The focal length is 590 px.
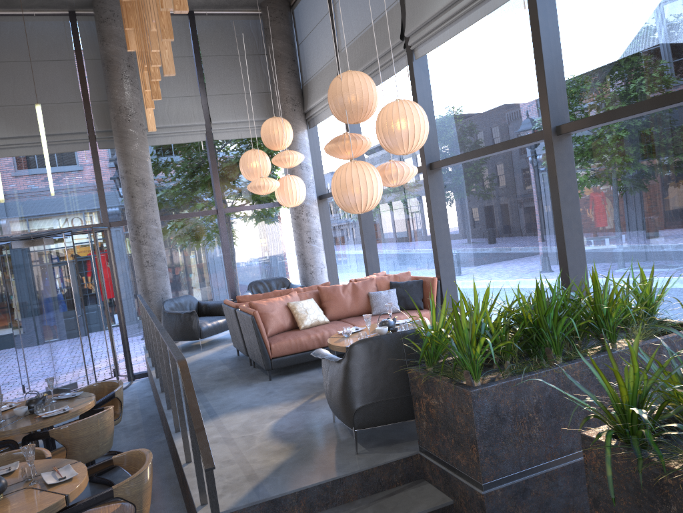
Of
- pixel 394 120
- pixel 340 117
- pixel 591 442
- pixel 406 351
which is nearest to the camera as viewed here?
pixel 591 442

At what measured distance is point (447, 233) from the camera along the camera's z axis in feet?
22.4

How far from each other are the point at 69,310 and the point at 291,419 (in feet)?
17.6

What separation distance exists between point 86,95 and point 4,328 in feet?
12.3

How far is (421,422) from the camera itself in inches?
144

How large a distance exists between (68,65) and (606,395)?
901cm

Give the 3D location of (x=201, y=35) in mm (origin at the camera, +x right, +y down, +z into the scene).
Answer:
(-2350, -3718, 9946)

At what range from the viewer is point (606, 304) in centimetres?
368

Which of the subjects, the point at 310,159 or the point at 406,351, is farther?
the point at 310,159

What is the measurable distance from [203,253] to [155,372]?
11.5ft

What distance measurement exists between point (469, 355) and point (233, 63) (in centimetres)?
835

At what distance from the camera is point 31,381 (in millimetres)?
8830

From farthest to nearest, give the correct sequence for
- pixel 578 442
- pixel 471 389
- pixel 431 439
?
pixel 431 439 → pixel 578 442 → pixel 471 389

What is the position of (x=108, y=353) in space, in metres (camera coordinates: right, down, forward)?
(-3.89, 1.61, 9.86)

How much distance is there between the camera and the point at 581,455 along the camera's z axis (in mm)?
3341

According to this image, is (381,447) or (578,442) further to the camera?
(381,447)

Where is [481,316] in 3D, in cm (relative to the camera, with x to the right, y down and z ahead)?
(75, 32, 318)

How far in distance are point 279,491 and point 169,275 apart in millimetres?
7049

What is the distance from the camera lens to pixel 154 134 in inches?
380

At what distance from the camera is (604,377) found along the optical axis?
2.23 metres

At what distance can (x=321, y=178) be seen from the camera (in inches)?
409

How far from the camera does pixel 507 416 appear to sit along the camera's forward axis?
10.4ft

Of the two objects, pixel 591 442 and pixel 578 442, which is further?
pixel 578 442
